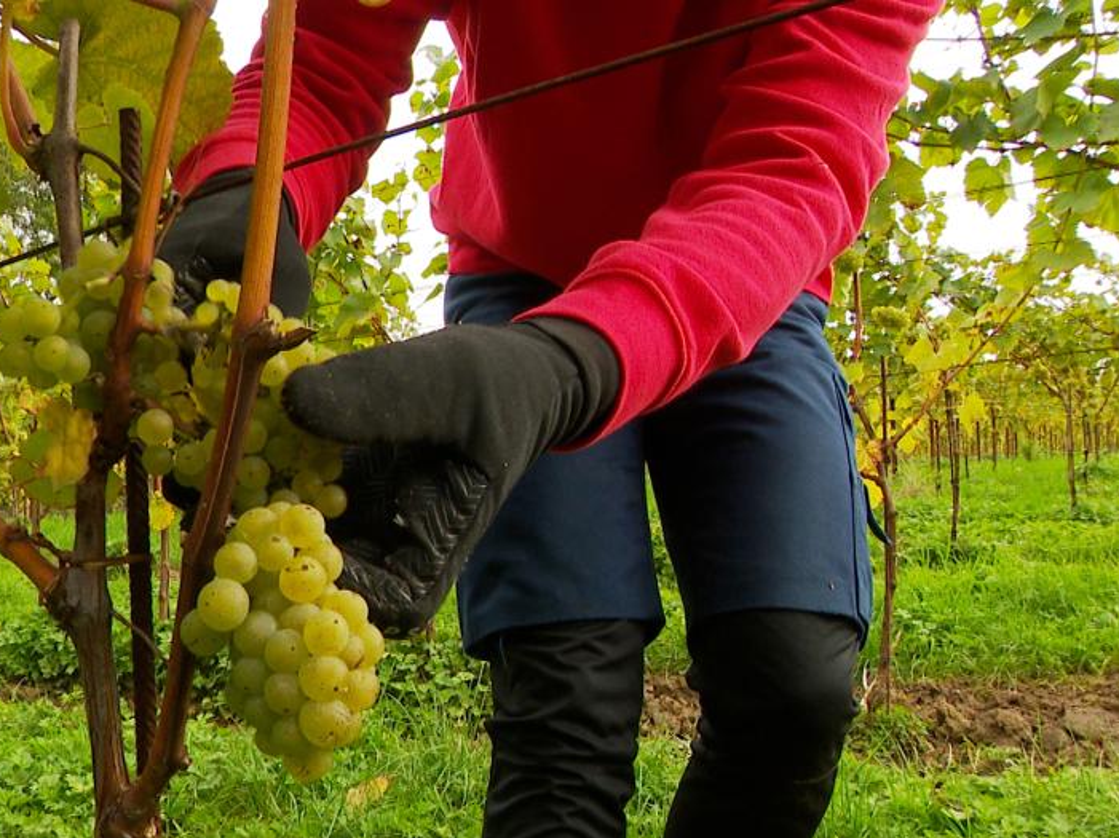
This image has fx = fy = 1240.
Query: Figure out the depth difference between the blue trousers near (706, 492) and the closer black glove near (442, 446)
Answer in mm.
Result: 364
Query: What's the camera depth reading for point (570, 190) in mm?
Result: 1053
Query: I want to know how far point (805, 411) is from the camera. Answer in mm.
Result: 985
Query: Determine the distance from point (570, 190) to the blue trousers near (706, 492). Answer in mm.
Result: 281
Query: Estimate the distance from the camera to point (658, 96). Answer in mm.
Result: 1010
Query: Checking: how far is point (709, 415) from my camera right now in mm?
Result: 994
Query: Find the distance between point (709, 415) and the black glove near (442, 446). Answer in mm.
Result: 429
